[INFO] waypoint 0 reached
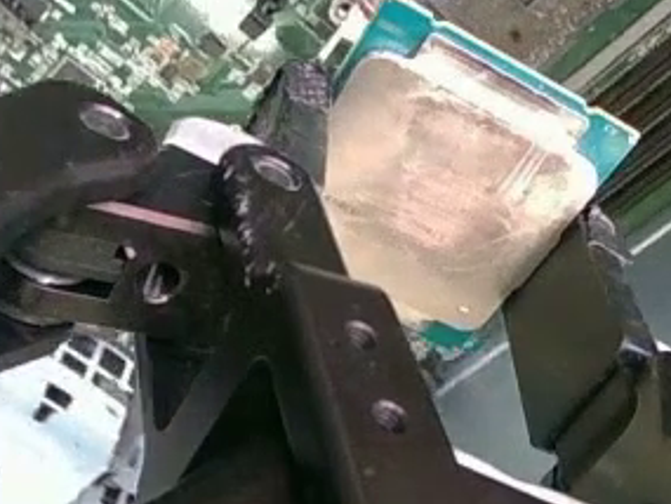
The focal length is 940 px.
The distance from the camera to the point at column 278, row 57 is 28 cm.
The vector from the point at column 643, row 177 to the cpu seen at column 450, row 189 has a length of 17 cm.
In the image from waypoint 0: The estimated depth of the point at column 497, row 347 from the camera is 33 cm.
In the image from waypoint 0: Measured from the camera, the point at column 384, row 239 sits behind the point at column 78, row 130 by 5 cm.
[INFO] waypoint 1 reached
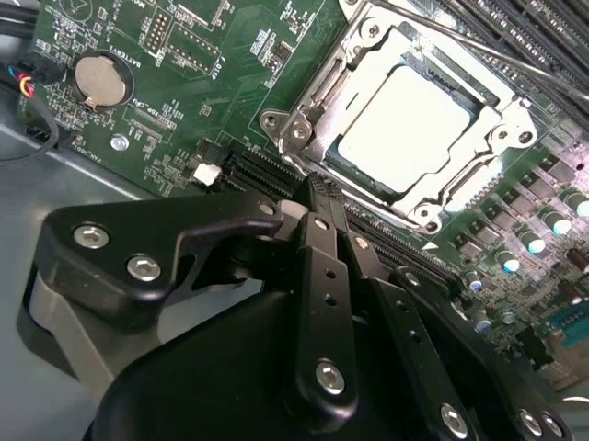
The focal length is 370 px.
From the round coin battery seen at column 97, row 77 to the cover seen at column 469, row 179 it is 16 cm.
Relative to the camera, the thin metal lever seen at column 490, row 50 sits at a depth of 14 cm.
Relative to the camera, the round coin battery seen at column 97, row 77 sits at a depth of 14 cm.
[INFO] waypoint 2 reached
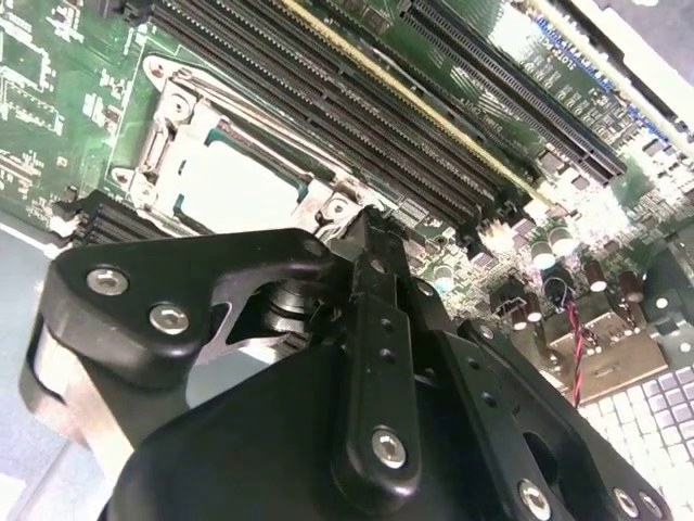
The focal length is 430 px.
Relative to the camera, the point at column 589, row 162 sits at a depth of 14 cm.
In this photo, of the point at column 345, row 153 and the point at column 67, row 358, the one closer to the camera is the point at column 67, row 358.
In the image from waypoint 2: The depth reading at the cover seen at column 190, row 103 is 15 cm.
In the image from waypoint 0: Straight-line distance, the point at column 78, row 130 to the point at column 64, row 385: 17 cm.
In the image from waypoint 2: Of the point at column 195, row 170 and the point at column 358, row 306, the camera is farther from the point at column 195, row 170.
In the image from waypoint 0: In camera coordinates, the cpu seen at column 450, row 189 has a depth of 14 cm.
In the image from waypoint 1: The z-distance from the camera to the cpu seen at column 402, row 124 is 15 cm.
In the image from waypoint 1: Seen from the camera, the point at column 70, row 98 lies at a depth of 16 cm.
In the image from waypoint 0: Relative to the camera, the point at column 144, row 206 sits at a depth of 11 cm.
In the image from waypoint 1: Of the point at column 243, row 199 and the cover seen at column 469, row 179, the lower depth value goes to the point at column 243, row 199.
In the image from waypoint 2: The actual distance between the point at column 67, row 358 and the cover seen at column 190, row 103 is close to 11 cm.
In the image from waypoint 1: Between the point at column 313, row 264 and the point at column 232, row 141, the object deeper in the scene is the point at column 232, row 141.
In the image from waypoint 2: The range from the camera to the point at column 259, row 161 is 16 cm.
